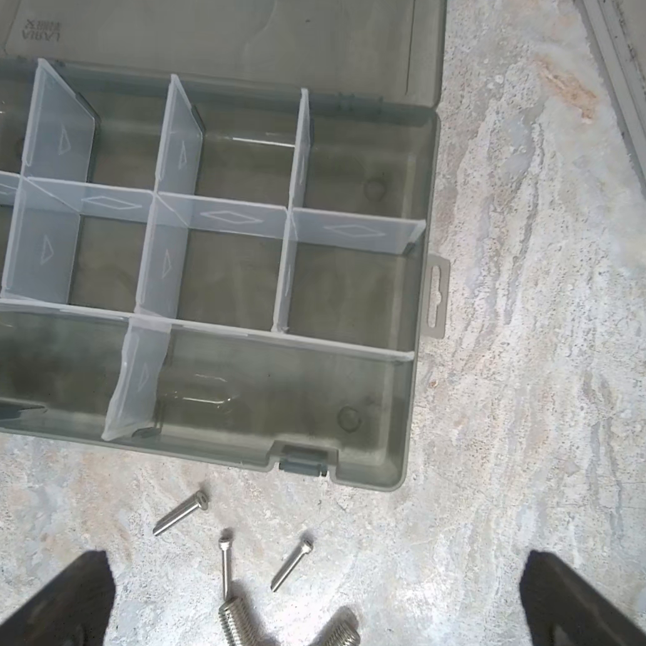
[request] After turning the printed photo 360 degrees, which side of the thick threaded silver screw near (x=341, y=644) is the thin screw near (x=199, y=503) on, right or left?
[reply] left
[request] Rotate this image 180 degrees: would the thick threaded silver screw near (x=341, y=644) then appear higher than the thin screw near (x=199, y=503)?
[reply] yes
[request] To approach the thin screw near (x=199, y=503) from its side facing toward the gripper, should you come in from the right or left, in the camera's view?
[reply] right
